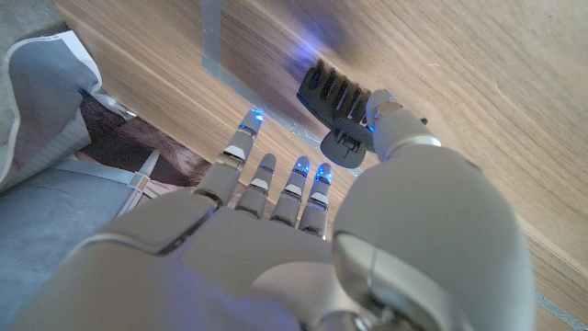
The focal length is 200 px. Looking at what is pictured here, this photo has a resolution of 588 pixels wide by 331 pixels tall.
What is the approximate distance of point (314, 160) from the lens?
0.941 feet

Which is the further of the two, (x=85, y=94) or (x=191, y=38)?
(x=85, y=94)

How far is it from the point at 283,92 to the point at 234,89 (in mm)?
69

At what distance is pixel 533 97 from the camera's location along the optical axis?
0.442 ft

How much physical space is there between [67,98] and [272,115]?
37.6cm

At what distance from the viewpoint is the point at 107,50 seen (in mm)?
298

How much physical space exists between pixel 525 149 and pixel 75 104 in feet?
2.048

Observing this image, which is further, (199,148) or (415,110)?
(199,148)

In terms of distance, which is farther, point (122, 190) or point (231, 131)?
point (122, 190)

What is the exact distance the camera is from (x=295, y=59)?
0.608ft

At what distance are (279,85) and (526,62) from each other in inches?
7.23

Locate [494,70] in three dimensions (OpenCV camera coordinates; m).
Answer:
(0.128, -0.061, 0.133)

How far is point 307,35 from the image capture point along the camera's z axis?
0.543ft

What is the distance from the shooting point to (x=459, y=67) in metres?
0.139

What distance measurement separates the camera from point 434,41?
0.135 meters

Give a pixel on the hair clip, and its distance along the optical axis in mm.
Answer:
[339, 97], 168 mm

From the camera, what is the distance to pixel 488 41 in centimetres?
12.4

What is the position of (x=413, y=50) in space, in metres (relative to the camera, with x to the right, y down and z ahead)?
(0.081, -0.079, 0.143)
